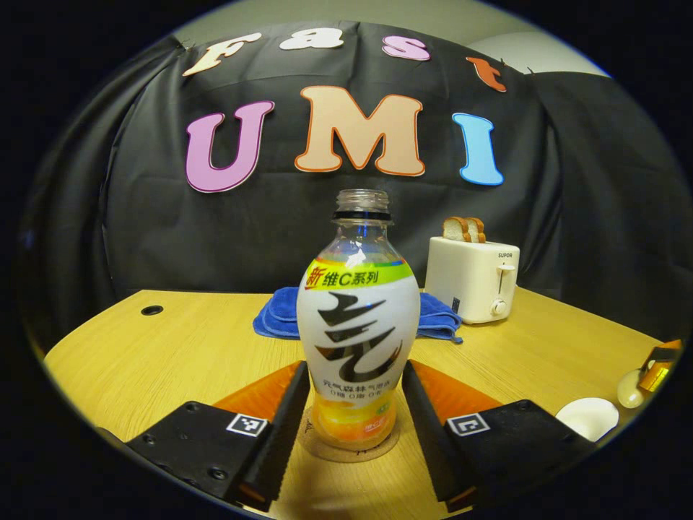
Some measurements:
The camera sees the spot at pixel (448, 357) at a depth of 10.7 in.
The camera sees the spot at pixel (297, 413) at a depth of 3.9 in.
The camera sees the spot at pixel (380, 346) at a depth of 3.8 in.
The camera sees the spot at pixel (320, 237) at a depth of 22.6 in.
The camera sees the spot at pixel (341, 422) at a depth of 4.5 in.
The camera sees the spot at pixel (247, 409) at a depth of 3.2 in.
